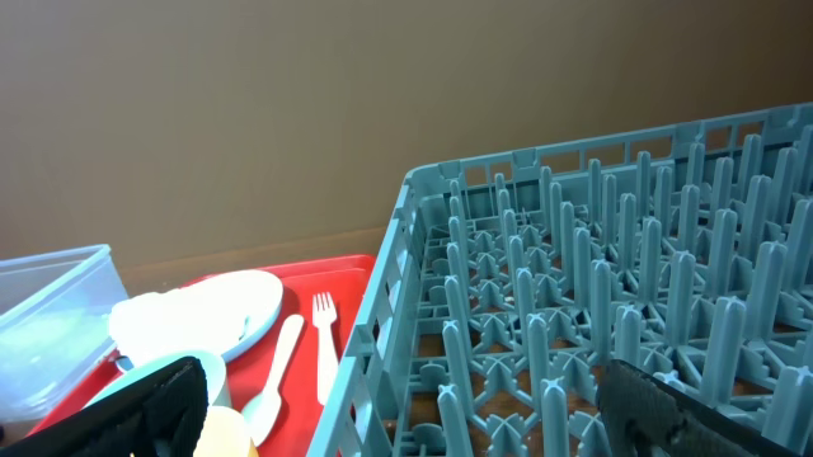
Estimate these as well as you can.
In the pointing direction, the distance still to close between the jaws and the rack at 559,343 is 19.2 centimeters.
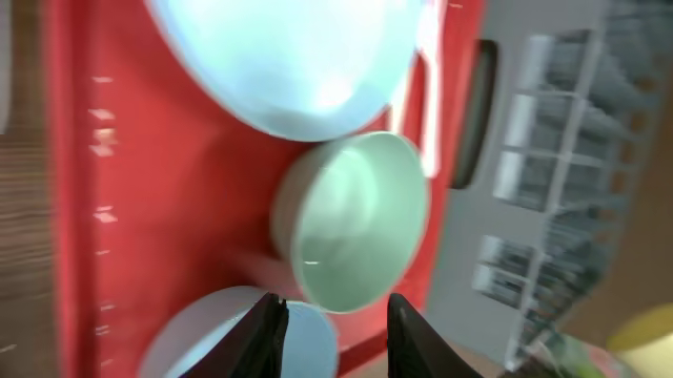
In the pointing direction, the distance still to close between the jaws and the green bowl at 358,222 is 15.3 centimeters.
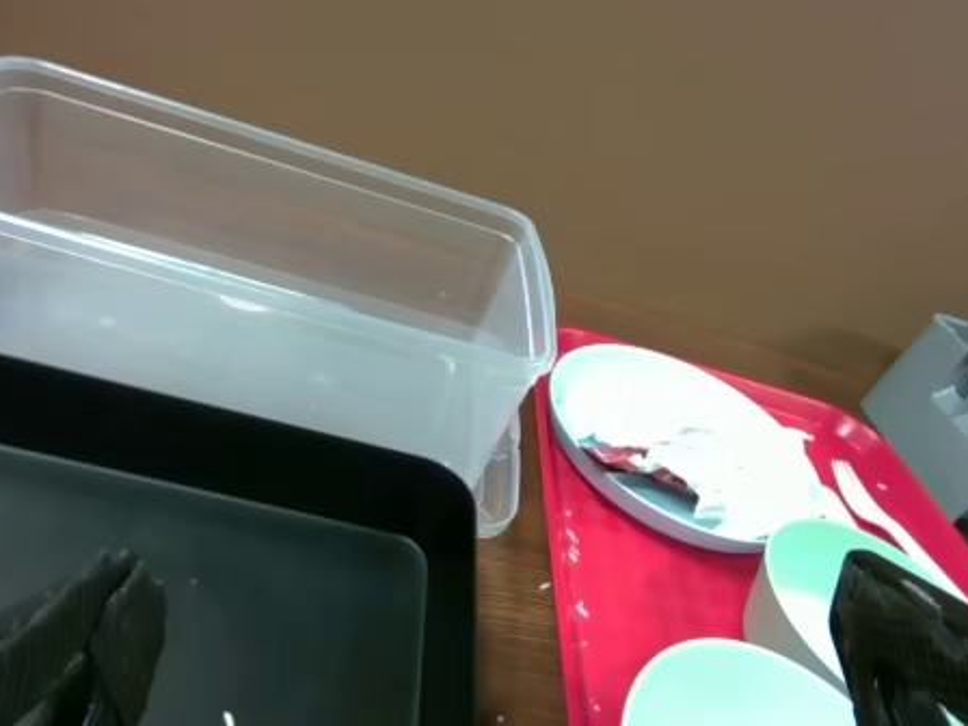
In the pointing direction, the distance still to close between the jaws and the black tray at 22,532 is 12.9 centimeters.
